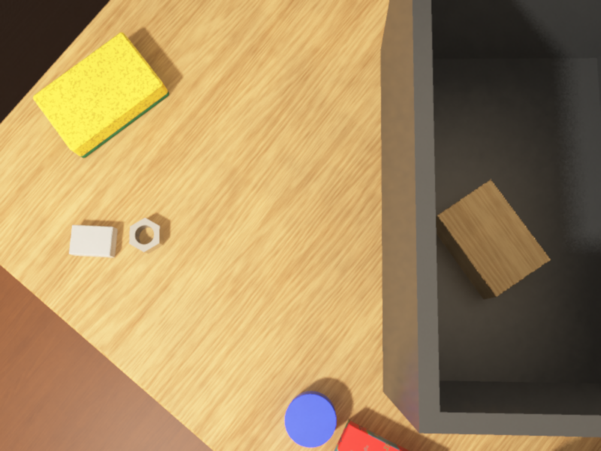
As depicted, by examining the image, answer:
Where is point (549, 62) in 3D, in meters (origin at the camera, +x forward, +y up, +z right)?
(0.566, 0.145, 0.220)

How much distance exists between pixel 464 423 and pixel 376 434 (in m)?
0.217

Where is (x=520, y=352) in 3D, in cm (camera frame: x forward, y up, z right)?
(52.6, -10.5, 18.1)

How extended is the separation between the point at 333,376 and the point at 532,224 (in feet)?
0.694

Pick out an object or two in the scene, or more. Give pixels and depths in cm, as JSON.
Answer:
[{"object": "block", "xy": [93, 240], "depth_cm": 54.8}, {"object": "sponge", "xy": [101, 95], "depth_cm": 55.4}]

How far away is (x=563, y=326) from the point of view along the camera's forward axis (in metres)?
0.528

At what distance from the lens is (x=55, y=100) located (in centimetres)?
55.5

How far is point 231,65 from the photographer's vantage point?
0.582m

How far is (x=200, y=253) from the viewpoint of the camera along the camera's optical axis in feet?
1.822

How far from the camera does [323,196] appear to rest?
1.833 feet

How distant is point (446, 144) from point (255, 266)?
0.648 feet

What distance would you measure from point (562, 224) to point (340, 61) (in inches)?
9.44

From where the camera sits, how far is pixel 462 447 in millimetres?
519

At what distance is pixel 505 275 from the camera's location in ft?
1.626

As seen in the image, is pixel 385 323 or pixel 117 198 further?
pixel 117 198

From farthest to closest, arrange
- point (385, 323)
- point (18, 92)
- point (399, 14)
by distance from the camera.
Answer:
point (18, 92) > point (385, 323) > point (399, 14)

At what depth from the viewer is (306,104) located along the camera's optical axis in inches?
22.56

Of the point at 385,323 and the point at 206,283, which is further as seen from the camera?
the point at 206,283
